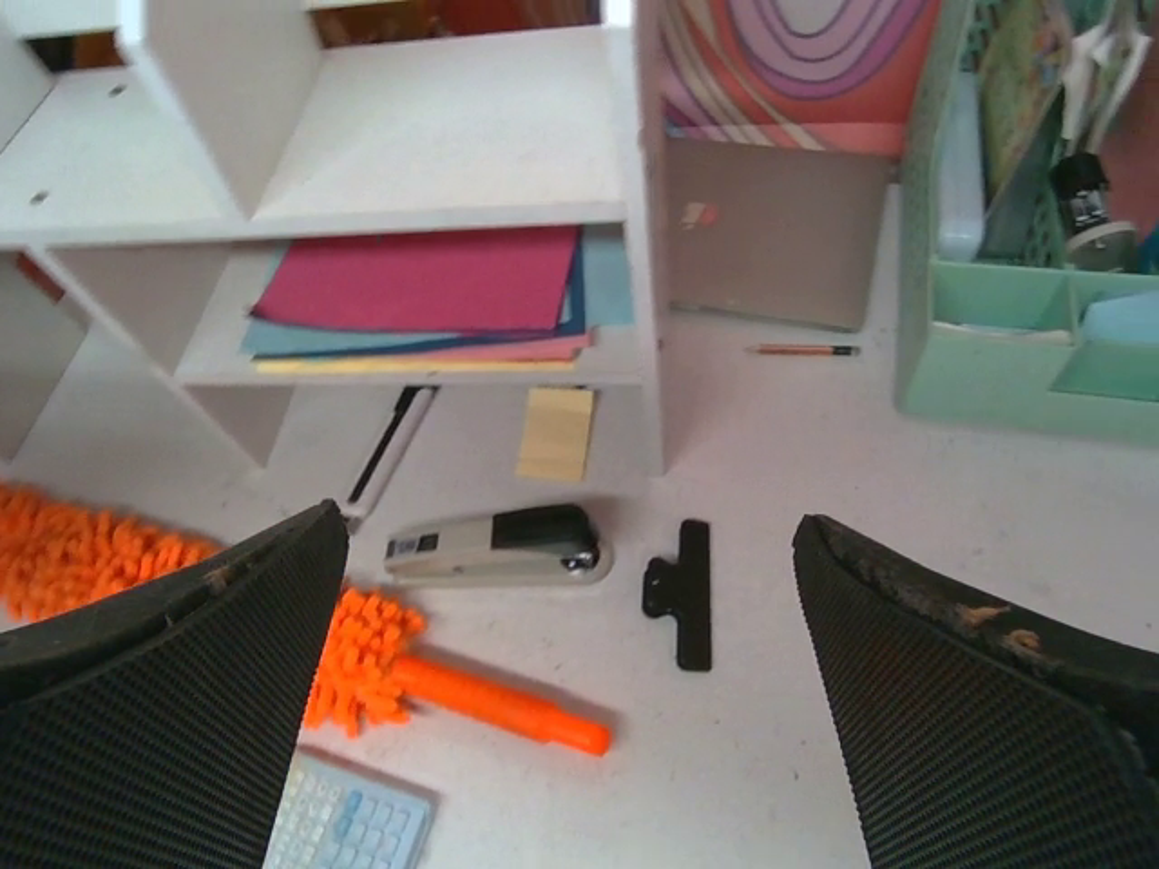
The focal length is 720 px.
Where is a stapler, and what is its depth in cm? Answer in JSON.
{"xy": [540, 544], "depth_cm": 45.0}
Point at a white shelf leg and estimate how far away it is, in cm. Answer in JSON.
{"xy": [230, 67], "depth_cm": 32.7}
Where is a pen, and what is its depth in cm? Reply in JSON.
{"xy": [757, 348], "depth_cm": 56.7}
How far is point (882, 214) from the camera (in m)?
0.618
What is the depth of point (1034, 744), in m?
0.071
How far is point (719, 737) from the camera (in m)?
0.423
